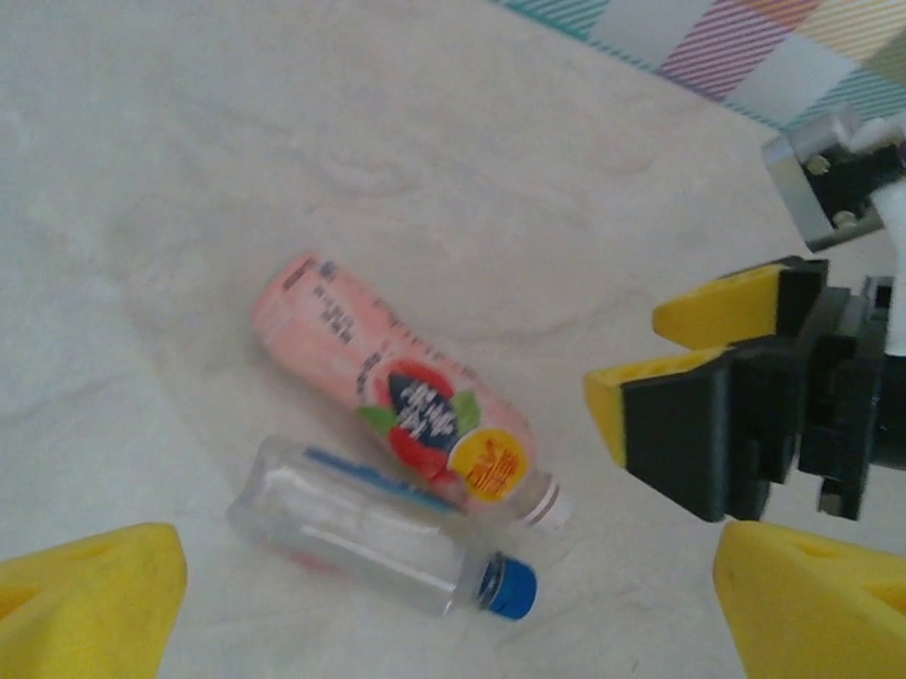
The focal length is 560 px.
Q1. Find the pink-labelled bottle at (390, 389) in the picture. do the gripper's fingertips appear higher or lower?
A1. Lower

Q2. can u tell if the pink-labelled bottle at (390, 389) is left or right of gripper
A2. Left

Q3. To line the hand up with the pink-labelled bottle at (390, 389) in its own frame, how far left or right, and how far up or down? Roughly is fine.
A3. 0.03 m to the left, 0.08 m down

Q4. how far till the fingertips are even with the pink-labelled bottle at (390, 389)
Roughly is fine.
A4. ~0.18 m

